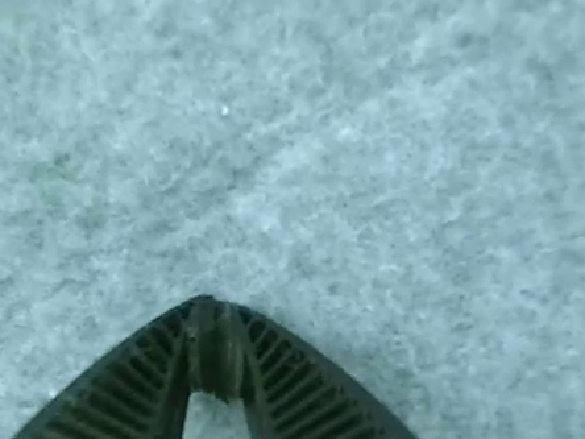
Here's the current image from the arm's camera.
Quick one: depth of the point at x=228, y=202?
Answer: 0.111 m
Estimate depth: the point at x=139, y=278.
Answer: 0.116 m
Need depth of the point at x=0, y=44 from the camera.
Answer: 0.106 m
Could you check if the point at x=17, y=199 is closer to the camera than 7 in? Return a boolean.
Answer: true
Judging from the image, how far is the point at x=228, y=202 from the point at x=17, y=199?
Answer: 0.041 m
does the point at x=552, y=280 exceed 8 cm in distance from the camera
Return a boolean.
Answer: true
